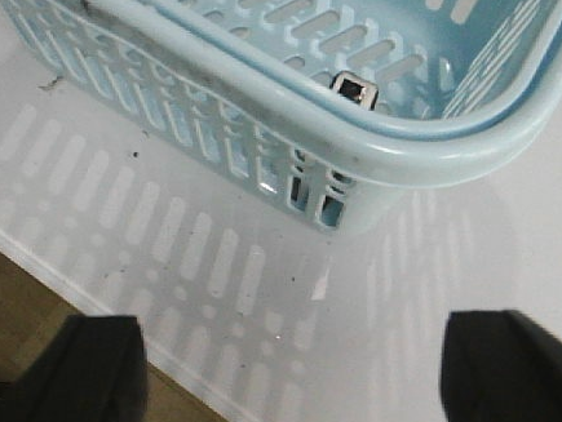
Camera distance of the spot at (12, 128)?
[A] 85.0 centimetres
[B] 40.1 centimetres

B

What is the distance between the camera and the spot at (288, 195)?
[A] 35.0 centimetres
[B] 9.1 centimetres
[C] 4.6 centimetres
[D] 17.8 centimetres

A

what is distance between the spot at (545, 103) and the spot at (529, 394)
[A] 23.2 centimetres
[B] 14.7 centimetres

B

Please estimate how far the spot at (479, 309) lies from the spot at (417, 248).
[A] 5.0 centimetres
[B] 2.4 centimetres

A

